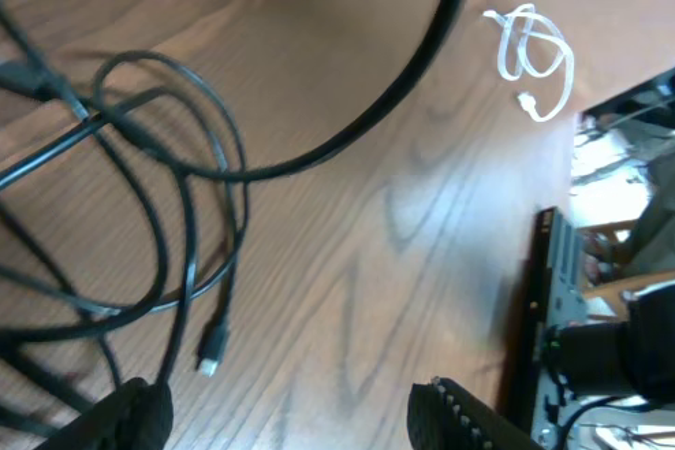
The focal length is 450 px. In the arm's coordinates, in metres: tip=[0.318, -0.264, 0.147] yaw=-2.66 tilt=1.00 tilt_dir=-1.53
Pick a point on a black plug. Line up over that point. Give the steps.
Black plug: at (215, 335)
Spot straight below the gripper: (111, 419)
Offset right in the image ≈ 0.049 m
Offset up in the image ≈ 0.047 m
Image right, in the arm's axes = (cos(yaw), sin(yaw)) = (cos(-2.66), sin(-2.66)) = (-0.886, -0.463)
Image up, in the arm's axes = (-sin(yaw), cos(yaw)) = (0.463, -0.886)
Move = offset right * image right + offset up * image up = 0.049 * (-0.886, -0.463) + 0.047 * (0.463, -0.886) = (-0.022, -0.064) m
New position = tip + move = (0.318, -0.264) + (-0.022, -0.064) = (0.296, -0.328) m
Distance to move = sqrt((-0.022)^2 + (-0.064)^2) = 0.068 m
Lined up to begin with (within 0.02 m)? 0.068 >= 0.02, so no
